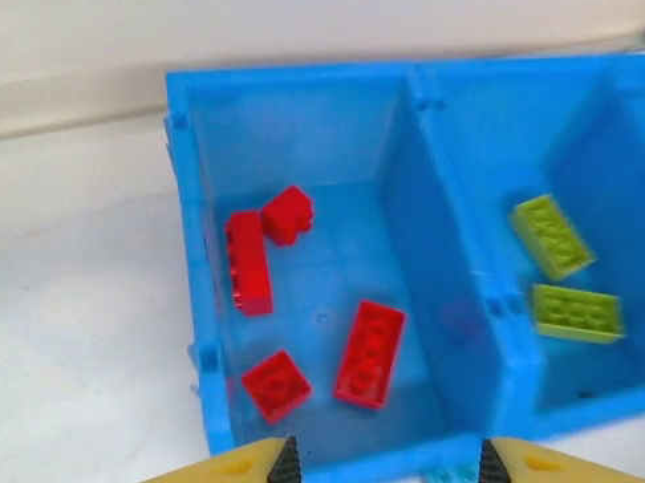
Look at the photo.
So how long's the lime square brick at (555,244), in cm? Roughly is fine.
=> Approximately 7 centimeters
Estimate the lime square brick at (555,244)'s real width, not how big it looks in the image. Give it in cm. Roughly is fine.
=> Approximately 4 centimeters
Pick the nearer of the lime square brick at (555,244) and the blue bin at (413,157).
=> The blue bin
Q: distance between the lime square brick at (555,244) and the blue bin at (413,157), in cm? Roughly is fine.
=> Approximately 14 centimeters
